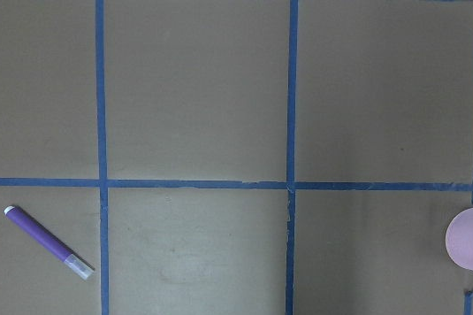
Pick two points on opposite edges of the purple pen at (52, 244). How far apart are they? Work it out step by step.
Physical size ≈ 13.3 cm
Endpoints: (7, 207), (89, 274)
Size in the image = sqrt((89 - 7)^2 + (274 - 207)^2) = 106 px
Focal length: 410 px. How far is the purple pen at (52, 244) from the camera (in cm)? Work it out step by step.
Depth = focal length * physical size / size in the image = 410 * 13.3 / 106 = 51.4 cm
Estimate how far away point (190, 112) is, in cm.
52.0
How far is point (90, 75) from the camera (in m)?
0.513
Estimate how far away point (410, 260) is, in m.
0.543
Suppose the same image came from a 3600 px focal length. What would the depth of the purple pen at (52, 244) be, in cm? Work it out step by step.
Depth = focal length * physical size / size in the image = 3600 * 13.3 / 106 = 451.7 cm
